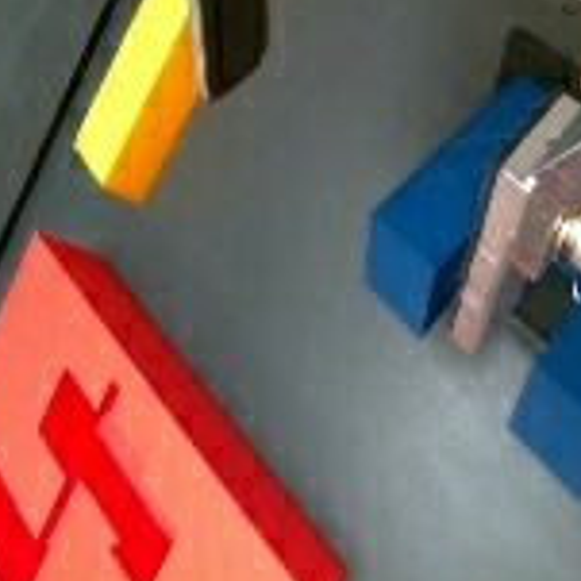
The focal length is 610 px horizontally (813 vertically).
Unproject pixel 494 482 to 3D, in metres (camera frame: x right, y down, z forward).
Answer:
(0.096, 0.068, 0.279)

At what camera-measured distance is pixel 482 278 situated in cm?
12.8

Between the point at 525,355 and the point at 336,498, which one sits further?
the point at 336,498

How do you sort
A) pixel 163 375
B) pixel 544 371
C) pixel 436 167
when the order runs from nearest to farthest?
pixel 544 371 < pixel 436 167 < pixel 163 375

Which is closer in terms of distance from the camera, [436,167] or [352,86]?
[436,167]

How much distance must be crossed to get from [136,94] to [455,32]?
0.187 metres

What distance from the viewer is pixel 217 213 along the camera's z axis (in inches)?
14.63

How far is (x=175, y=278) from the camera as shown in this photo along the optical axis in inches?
14.98

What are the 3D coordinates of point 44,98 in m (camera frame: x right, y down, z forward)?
(-0.176, -0.103, 0.435)

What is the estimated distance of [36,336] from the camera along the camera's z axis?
355 mm

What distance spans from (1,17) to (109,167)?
132mm

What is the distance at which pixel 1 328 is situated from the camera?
37.0cm

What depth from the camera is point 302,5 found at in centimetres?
36.2

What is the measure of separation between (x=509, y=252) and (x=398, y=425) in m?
0.192

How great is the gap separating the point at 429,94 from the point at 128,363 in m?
0.191

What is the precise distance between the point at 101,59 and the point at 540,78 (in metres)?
0.306

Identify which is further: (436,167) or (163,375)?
(163,375)

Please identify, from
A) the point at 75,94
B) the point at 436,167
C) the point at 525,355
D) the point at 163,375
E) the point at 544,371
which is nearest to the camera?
the point at 544,371

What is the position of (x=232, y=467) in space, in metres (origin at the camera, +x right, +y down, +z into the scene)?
(-0.029, 0.067, 0.305)

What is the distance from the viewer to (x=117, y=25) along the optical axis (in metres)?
0.434

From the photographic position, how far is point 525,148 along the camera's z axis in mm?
111

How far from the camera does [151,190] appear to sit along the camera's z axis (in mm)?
398

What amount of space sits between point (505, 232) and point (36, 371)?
0.304 meters
